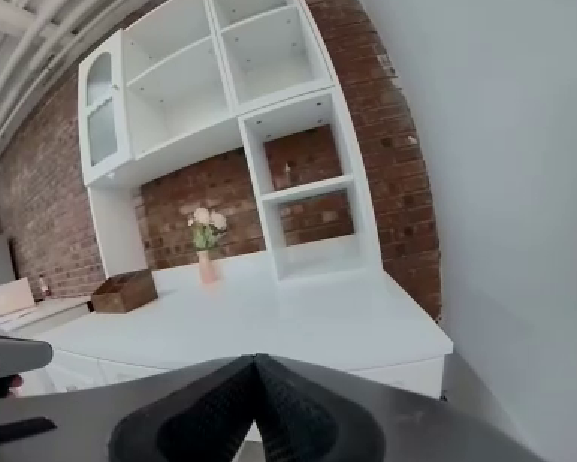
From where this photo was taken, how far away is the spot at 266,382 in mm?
around 86 mm
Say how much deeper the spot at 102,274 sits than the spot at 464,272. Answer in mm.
around 447 mm
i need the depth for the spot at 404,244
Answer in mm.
around 864 mm
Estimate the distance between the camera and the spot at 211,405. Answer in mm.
around 64 mm
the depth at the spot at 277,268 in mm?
around 642 mm
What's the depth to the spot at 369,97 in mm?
around 844 mm
